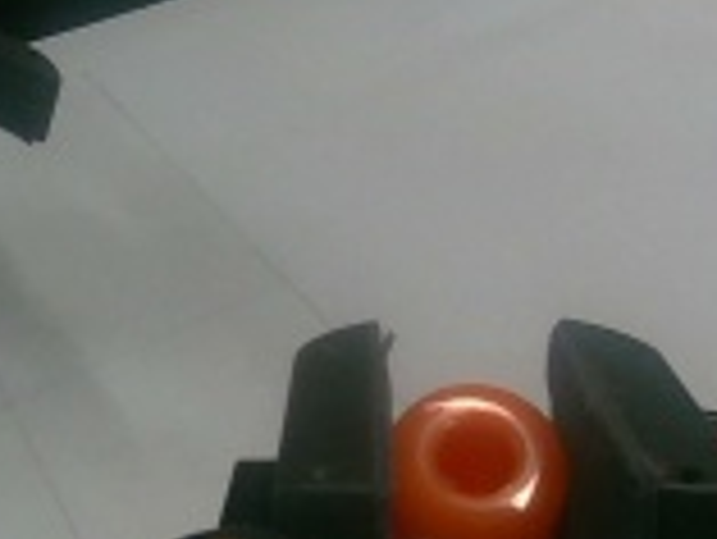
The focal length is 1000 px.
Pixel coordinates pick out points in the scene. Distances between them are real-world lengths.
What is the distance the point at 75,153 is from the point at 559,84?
0.195m

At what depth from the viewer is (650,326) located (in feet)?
0.934

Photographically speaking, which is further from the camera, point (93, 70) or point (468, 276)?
point (93, 70)

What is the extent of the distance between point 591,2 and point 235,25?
16.6cm

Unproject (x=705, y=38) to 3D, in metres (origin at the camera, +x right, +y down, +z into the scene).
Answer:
(0.146, -0.096, 0.422)

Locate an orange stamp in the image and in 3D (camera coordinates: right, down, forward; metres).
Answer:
(472,532), at (0.010, 0.024, 0.089)

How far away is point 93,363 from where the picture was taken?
0.300 m

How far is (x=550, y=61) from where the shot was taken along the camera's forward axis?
42.2cm

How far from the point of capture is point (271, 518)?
75 mm

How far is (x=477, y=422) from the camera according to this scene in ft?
0.306

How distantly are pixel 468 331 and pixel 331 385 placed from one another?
8.04 inches

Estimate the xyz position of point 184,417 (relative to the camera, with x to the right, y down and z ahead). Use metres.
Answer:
(-0.048, 0.042, 0.276)

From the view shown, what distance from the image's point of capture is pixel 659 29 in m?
0.434

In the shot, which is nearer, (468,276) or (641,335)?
(641,335)

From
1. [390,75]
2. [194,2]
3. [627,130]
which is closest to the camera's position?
[627,130]

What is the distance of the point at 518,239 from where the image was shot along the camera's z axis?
0.325 meters

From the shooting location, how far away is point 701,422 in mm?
83

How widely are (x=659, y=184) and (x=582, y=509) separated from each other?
273 mm
